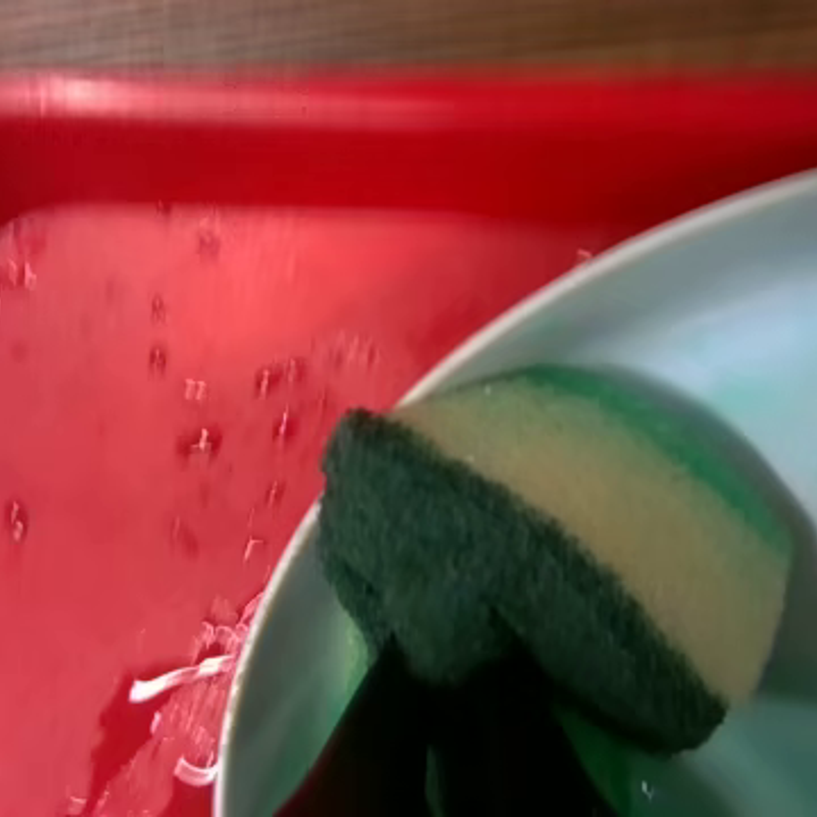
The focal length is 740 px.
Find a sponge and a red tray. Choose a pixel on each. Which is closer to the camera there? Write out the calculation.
Sponge: pixel (552, 525), depth ≈ 7.7 cm
Red tray: pixel (119, 268), depth ≈ 11.0 cm
Compare the depths: 7.7 < 11.0
Closer: sponge
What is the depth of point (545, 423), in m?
0.084
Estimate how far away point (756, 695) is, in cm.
9.7
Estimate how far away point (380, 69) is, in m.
0.100
